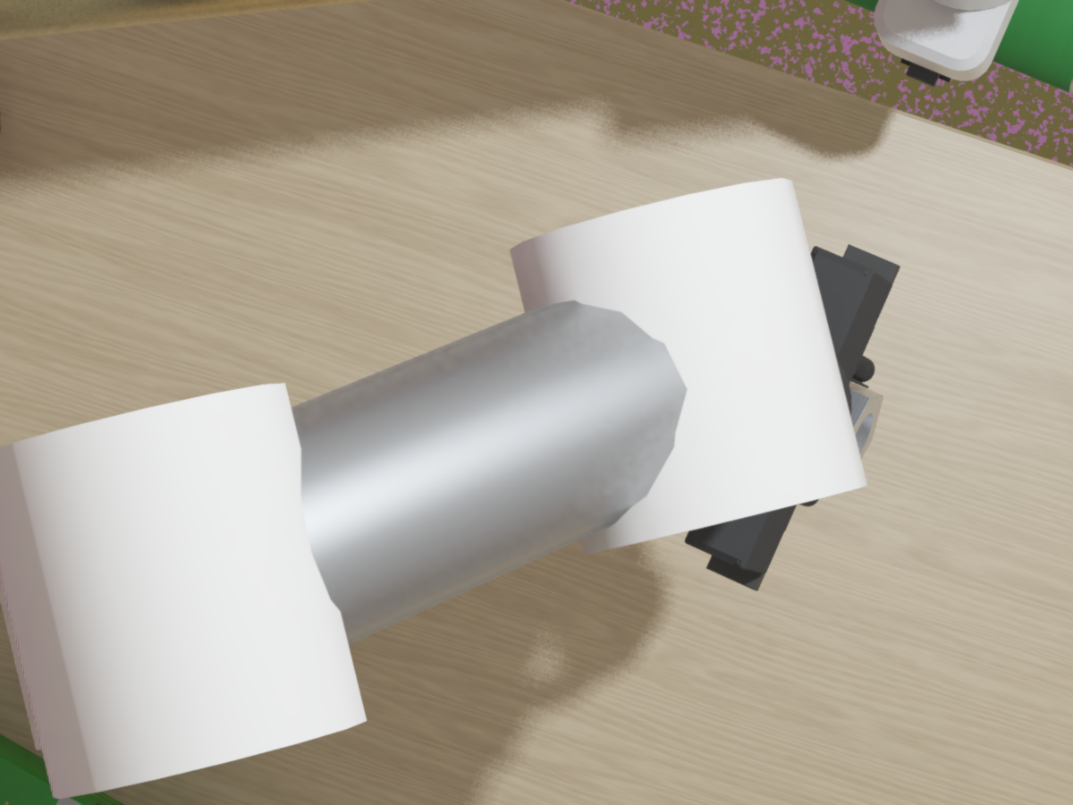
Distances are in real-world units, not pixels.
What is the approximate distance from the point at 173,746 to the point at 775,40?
67.57 inches

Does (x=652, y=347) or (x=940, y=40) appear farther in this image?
(x=940, y=40)

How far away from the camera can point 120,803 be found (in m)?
1.746

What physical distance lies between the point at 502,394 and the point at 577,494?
0.040 meters

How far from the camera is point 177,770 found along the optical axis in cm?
104.3

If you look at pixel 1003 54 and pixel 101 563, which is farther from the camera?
pixel 1003 54

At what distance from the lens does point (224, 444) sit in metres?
1.055

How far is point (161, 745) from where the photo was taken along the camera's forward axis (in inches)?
41.08

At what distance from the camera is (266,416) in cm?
107.0

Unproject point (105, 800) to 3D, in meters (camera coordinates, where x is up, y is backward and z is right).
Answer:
(-0.187, -1.726, -0.202)

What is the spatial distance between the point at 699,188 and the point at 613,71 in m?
0.070

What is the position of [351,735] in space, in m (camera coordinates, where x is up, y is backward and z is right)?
(-0.159, -1.753, -0.088)

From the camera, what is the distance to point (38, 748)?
1.601 m

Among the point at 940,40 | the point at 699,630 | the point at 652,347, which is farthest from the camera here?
the point at 699,630

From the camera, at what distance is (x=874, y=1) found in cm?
165.2

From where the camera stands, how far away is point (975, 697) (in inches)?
69.06

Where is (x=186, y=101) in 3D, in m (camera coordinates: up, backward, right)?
(0.144, -1.763, -0.168)

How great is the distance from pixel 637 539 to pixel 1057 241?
0.643 metres

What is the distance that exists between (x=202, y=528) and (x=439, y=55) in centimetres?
74.5

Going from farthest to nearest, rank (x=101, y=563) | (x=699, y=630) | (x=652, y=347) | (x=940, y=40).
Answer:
(x=699, y=630) > (x=940, y=40) > (x=652, y=347) > (x=101, y=563)

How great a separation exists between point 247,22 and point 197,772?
0.359 meters

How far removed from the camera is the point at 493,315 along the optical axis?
176.0cm

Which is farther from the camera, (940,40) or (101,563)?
(940,40)
